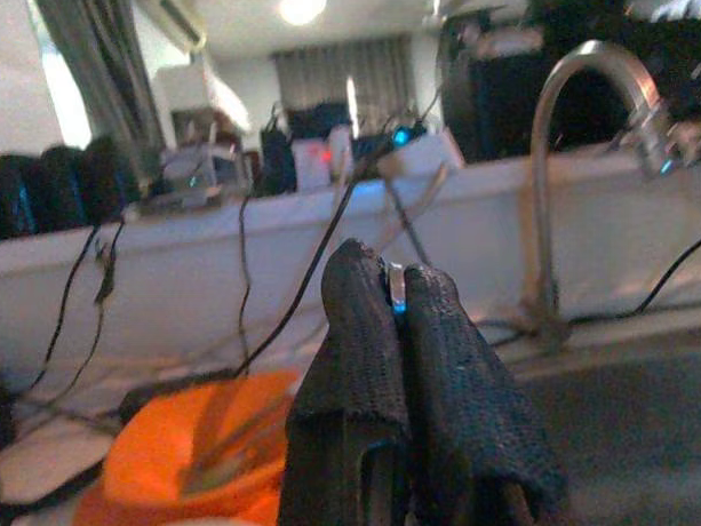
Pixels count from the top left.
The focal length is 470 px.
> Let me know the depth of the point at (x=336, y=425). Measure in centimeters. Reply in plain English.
The distance between the lens and the point at (x=336, y=425) is 6.1 centimetres.
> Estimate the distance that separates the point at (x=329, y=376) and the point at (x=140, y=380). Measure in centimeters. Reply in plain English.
The vector from the point at (x=329, y=376) to the point at (x=140, y=380) has a length of 54.9 centimetres.
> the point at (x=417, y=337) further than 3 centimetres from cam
Yes.
